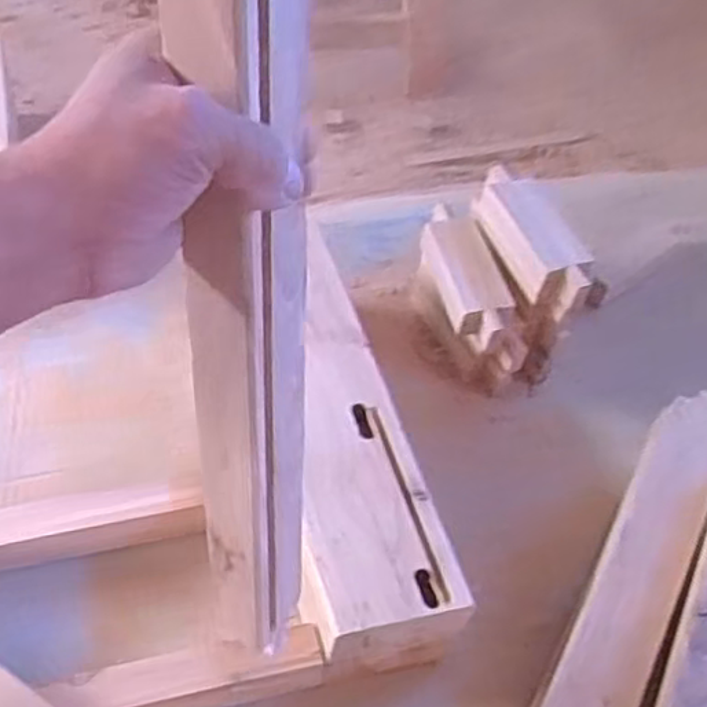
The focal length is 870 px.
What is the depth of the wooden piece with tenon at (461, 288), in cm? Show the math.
Edge pixels: (433, 211), (503, 329)
Real span ≈ 14.4 cm
Span in the image = √((503 − 433)² + (329 − 211)²) = 137 px
Depth = focal length × real span / span in the image = 870 × 14.4 / 137 = 91.4 cm
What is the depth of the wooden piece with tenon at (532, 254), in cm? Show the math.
Edge pixels: (486, 178), (580, 306)
Real span ≈ 16.3 cm
Span in the image = √((580 − 486)² + (306 − 178)²) = 159 px
Depth = focal length × real span / span in the image = 870 × 16.3 / 159 = 89.2 cm
